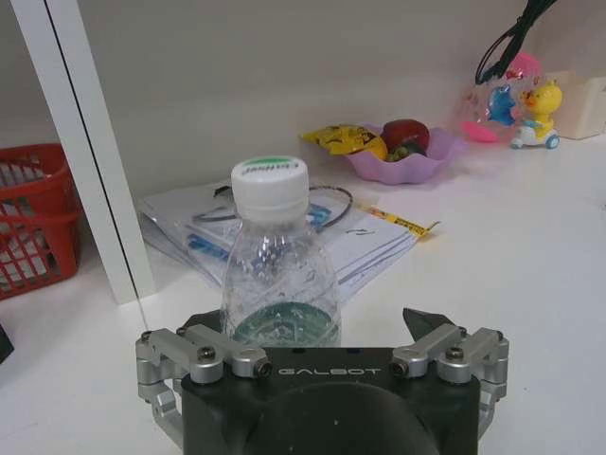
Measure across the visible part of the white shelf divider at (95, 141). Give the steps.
Physical span ≈ 3.8 cm
Edge pixels: (65, 153), (114, 135)
Span in pixels = √((114 - 65)² + (153 - 135)²) = 52 px
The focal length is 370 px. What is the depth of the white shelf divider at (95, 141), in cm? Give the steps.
Depth = focal length × physical span / span in pixels = 370 × 3.8 / 52 = 27.0 cm
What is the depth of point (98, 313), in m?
0.347
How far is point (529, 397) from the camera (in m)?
0.252
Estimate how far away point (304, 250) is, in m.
0.176
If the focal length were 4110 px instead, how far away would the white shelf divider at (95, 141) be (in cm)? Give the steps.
Depth = focal length × physical span / span in pixels = 4110 × 3.8 / 52 = 300.3 cm
